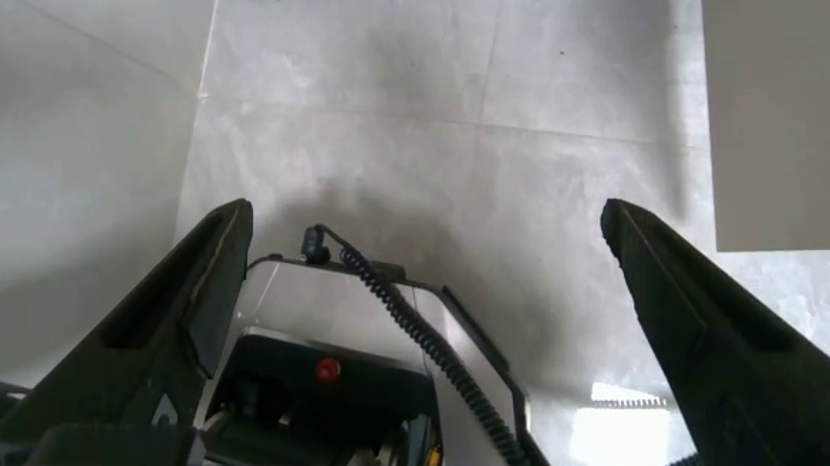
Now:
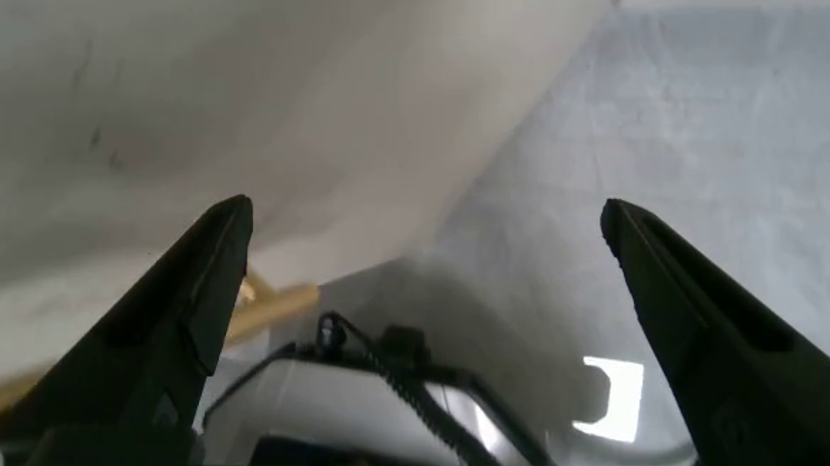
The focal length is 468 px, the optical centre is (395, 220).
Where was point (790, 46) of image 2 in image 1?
out of view
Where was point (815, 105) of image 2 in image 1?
out of view
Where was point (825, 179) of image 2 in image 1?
out of view
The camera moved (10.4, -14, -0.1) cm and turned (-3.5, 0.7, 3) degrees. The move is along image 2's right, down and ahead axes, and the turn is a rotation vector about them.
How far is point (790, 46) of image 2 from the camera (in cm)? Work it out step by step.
Match in image 1: out of view, so can't triangulate
Estimated depth ≈ 64.5 cm
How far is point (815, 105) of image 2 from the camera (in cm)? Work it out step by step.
Match in image 1: out of view, so can't triangulate
Estimated depth ≈ 63.6 cm
